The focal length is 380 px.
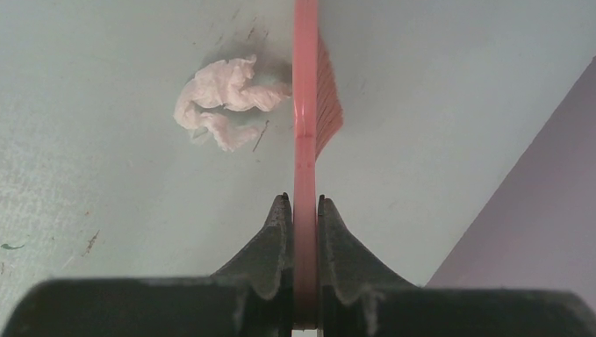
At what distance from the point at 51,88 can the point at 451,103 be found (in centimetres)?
28.2

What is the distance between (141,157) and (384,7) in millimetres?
191

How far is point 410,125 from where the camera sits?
0.998ft

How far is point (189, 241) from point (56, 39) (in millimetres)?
160

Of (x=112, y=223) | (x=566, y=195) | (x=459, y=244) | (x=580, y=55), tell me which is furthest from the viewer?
(x=459, y=244)

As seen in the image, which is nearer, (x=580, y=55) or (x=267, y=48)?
(x=267, y=48)

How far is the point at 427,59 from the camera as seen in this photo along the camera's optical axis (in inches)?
11.05

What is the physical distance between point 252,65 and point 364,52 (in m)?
0.082

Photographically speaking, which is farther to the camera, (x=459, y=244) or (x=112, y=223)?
(x=459, y=244)

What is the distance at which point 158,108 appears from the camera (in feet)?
0.792

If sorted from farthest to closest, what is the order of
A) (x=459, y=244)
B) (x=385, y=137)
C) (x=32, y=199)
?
(x=459, y=244) > (x=385, y=137) > (x=32, y=199)

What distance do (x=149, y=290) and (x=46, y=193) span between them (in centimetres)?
25.7

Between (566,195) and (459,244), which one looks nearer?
(566,195)

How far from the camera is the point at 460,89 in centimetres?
30.2

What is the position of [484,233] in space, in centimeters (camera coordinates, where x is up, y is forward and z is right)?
(-6.9, 39.9, 20.1)

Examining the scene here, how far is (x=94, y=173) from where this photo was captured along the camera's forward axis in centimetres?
24.8

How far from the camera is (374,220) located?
0.339m

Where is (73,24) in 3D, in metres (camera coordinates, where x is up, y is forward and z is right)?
(0.079, 0.208, -0.123)

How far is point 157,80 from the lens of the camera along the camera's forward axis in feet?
0.765

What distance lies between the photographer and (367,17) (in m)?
0.253

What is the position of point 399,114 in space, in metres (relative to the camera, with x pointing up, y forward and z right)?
(0.043, 0.296, 0.081)

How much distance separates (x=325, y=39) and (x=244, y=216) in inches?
5.69

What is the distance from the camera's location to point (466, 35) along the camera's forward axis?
11.06 inches
